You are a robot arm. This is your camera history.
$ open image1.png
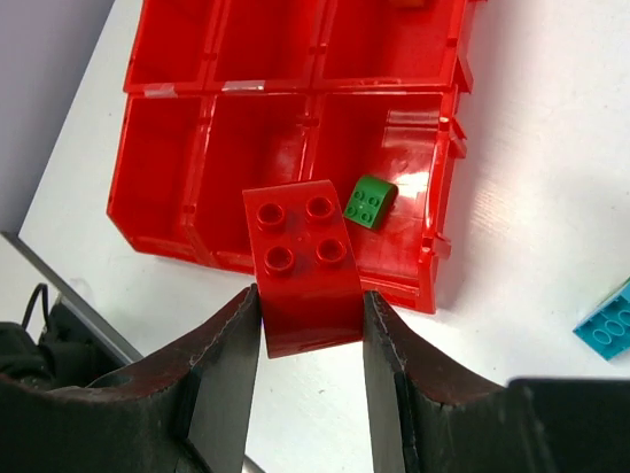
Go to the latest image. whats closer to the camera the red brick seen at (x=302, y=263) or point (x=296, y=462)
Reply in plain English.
The red brick seen at (x=302, y=263), it seems.
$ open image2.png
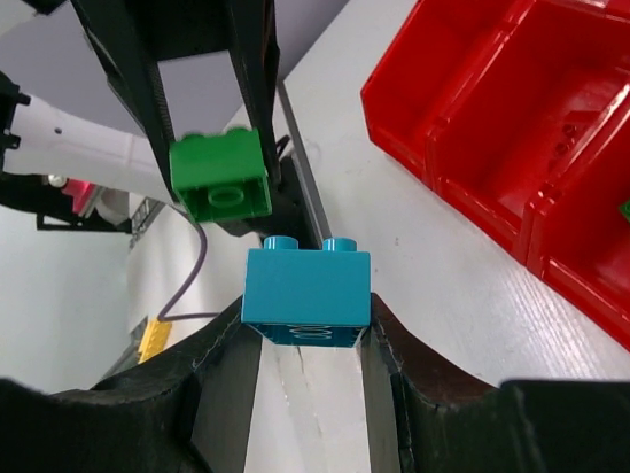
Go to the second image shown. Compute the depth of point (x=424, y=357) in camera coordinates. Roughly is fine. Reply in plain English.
3 inches or so.
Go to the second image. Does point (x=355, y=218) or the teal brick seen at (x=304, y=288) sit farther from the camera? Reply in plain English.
Point (x=355, y=218) is the farther one.
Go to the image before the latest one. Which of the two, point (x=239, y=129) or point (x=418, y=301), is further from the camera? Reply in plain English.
point (x=239, y=129)
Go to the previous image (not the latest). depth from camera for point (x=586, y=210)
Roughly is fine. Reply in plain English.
14 inches from the camera.
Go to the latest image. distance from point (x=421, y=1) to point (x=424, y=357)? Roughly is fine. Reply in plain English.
Around 17 inches, point to point.
